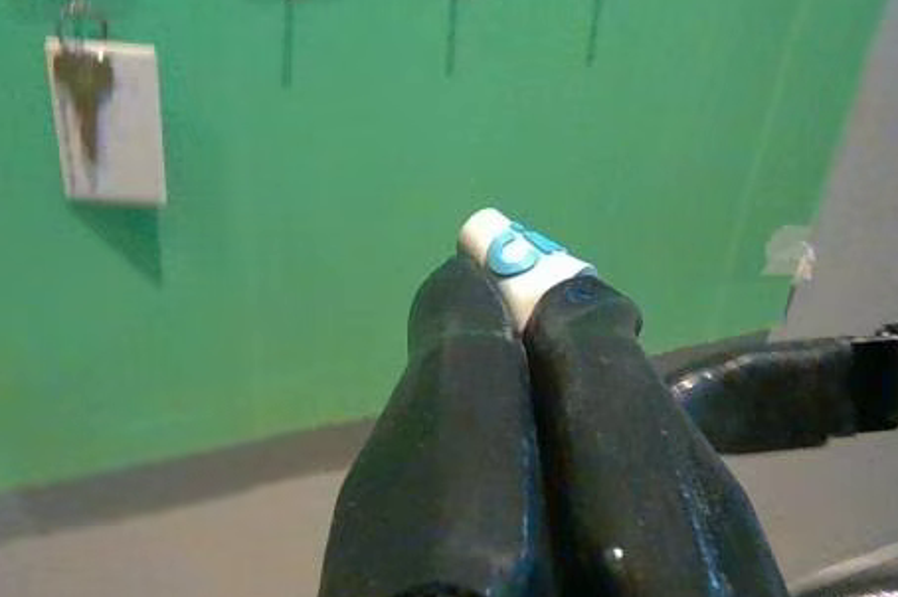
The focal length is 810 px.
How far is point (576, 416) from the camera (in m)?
0.067
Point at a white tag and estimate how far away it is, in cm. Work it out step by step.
Position in the image: (105, 121)
Opposite edges: (54, 125), (160, 119)
Span in the image = √((160 − 54)² + (125 − 119)²) = 106 px
True span ≈ 4.8 cm
Depth = focal length × true span ÷ span in the image = 810 × 4.8 ÷ 106 = 36.7 cm
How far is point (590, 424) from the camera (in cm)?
6.6
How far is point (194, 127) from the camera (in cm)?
40.5
